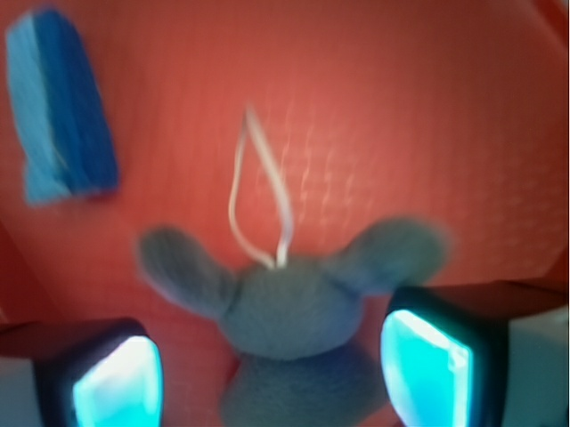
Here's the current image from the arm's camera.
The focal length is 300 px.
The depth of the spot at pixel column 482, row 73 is 12.9 cm.
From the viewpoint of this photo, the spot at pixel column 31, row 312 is 11.1 cm away.
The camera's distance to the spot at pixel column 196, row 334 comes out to 12.2 cm.
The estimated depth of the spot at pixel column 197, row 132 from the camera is 12.5 cm.
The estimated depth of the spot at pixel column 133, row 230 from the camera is 12.2 cm.
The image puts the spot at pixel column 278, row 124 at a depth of 12.6 cm.
